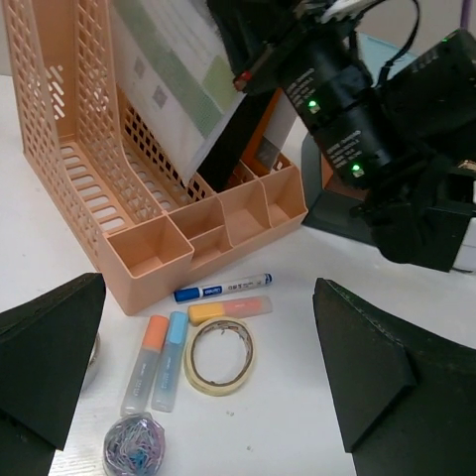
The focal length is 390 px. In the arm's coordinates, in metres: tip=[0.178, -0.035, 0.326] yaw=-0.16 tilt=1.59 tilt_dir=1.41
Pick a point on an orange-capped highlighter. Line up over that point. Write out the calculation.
Orange-capped highlighter: at (230, 309)
Spot straight below the gripper: (132, 451)
Gap right in the picture ~ 0.101 m
Gap up in the picture ~ 0.176 m
Picture right, in the arm's axes = (cos(yaw), sin(yaw)) = (cos(-0.16), sin(-0.16)) = (0.987, -0.159)
Picture up, in the arm's axes = (-sin(yaw), cos(yaw)) = (0.159, 0.987)
Move = gap right * picture right + gap up * picture up = 0.101 * (0.987, -0.159) + 0.176 * (0.159, 0.987) = (0.128, 0.158) m
Goal = tip + move = (0.178, -0.035) + (0.128, 0.158) = (0.306, 0.123) m
Length of the move = sqrt(0.128**2 + 0.158**2) = 0.203 m
Lined up to begin with (within 0.02 m)? 0.203 >= 0.02, so no
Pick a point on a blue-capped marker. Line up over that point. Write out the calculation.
Blue-capped marker: at (222, 289)
Spot straight below the gripper: (132, 451)
Gap right in the picture ~ 0.090 m
Gap up in the picture ~ 0.207 m
Picture right, in the arm's axes = (cos(yaw), sin(yaw)) = (cos(-0.16), sin(-0.16)) = (0.987, -0.159)
Picture up, in the arm's axes = (-sin(yaw), cos(yaw)) = (0.159, 0.987)
Move = gap right * picture right + gap up * picture up = 0.090 * (0.987, -0.159) + 0.207 * (0.159, 0.987) = (0.122, 0.190) m
Goal = tip + move = (0.178, -0.035) + (0.122, 0.190) = (0.300, 0.155) m
Length of the move = sqrt(0.122**2 + 0.190**2) = 0.226 m
Lined up to begin with (within 0.02 m)? 0.226 >= 0.02, so no
